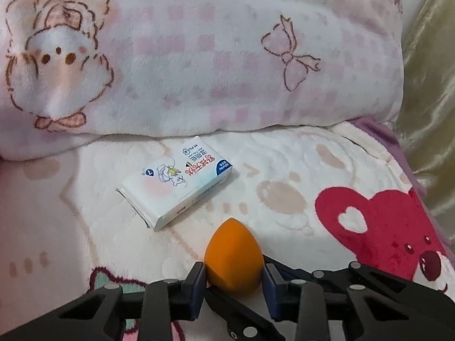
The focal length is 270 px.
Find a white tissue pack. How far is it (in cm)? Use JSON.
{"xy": [178, 183], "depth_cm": 19.0}
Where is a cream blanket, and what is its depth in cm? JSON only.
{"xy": [59, 219], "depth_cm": 16.6}
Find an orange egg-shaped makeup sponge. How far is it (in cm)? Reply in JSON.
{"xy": [233, 262], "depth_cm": 15.4}
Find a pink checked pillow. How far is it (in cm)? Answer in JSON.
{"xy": [193, 56], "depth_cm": 20.0}
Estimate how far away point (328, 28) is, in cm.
22.8
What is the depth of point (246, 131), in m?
0.267
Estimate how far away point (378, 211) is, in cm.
26.4
